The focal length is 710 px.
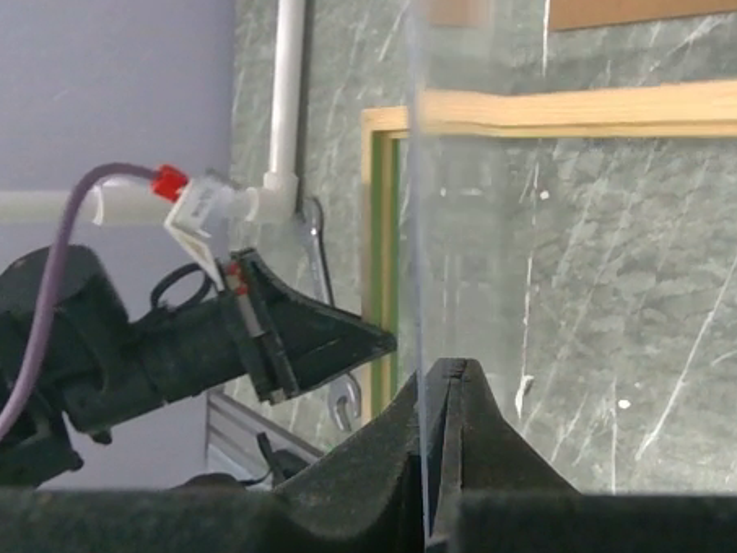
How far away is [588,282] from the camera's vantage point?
1.383 feet

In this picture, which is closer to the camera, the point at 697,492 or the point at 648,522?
the point at 648,522

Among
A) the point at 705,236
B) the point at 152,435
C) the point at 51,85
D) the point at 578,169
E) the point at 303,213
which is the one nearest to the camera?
the point at 705,236

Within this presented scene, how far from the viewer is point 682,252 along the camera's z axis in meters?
0.366

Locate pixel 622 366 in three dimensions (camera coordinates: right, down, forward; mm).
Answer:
(150, 54, 401)

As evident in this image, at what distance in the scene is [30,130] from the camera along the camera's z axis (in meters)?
0.791

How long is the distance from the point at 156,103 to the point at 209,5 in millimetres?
133

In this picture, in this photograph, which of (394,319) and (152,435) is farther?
(152,435)

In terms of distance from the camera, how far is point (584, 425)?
0.425 m

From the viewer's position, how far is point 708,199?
35.1 centimetres

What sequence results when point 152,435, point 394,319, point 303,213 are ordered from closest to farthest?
point 394,319, point 303,213, point 152,435

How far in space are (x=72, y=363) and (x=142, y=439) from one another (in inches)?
19.29

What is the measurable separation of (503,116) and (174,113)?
50.4cm

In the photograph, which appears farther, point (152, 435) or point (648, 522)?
point (152, 435)

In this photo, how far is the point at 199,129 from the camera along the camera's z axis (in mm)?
878

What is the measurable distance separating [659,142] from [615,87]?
4.7cm

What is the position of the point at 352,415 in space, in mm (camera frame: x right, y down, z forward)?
(-12, 126, 648)

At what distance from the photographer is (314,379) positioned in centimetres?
49.3

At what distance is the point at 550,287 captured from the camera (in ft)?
1.471

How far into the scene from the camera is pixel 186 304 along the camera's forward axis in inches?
18.82

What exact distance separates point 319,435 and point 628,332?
0.388 m

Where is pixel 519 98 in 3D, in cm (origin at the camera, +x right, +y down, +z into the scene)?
(10.1, -11.8, 45.9)

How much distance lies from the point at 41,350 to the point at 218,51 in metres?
0.553
